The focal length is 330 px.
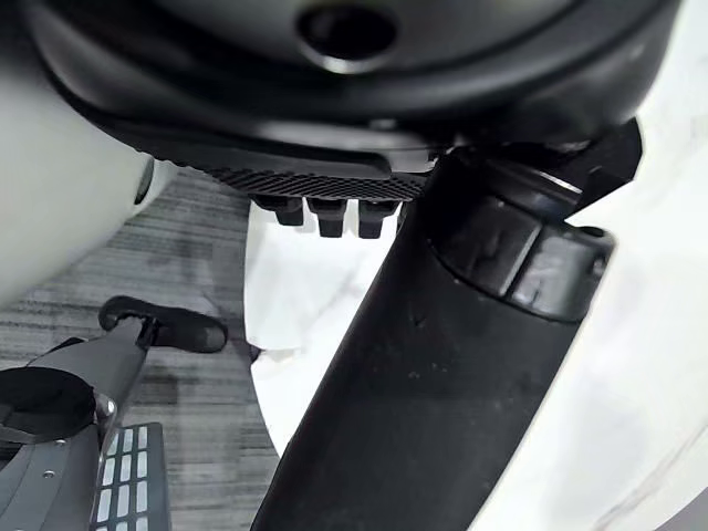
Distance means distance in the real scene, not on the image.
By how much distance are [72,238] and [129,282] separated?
1.707 feet

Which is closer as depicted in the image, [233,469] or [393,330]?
[393,330]

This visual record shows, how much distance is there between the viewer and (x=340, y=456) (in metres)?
0.069

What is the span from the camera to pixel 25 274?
0.446 ft

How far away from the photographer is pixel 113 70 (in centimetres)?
4.5

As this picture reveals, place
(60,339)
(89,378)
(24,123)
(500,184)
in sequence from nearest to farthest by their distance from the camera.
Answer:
(500,184)
(24,123)
(89,378)
(60,339)

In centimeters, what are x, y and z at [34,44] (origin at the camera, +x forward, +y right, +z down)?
(4.5, -4.7, -3.4)

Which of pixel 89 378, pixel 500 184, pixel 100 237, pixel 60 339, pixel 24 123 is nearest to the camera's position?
pixel 500 184

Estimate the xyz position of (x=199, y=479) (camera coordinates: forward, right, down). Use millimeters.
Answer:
(649, -332, 386)

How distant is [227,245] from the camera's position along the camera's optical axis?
603 mm

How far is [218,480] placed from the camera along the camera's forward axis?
2.155 ft

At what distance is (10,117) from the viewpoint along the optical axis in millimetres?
90

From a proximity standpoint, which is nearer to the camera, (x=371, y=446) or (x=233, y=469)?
(x=371, y=446)

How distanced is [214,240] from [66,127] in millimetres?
522

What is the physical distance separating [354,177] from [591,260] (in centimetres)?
4.7

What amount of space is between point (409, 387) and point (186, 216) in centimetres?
62.9

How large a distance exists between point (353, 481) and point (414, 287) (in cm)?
4.2

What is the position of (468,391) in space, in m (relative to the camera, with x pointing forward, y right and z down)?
(0.065, 0.019, 0.021)

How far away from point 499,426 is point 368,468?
2.8 cm

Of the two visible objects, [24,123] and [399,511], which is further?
[24,123]

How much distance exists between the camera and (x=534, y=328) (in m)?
0.063

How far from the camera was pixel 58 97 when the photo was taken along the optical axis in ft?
0.320

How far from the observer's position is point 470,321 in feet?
0.209
